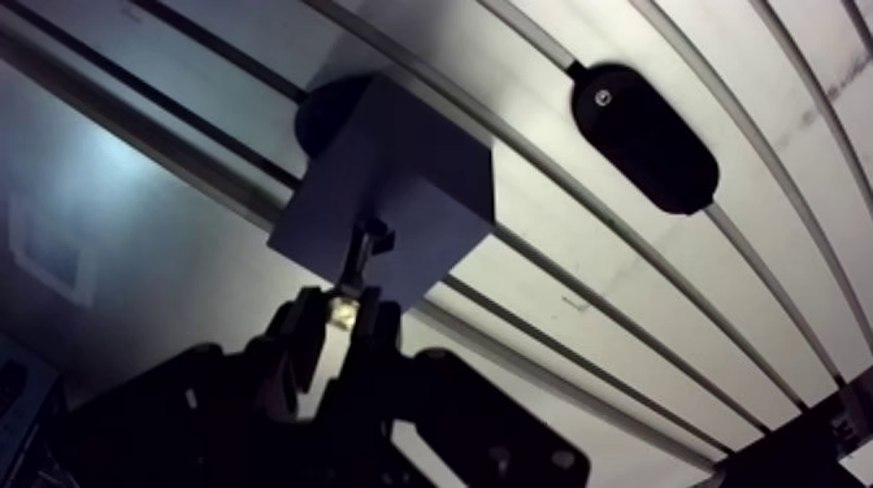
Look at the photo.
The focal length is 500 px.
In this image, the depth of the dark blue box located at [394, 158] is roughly 0.190 metres.
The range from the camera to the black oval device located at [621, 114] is 0.227 metres.
